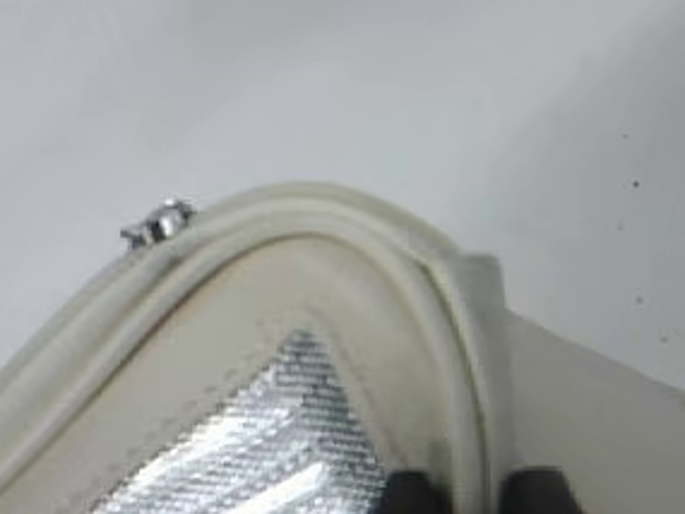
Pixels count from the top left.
The camera is separated from the point at (323, 20) by 322 mm.
The camera is separated from the point at (505, 510) by 105 mm.
The camera is separated from the point at (477, 229) by 275 mm.
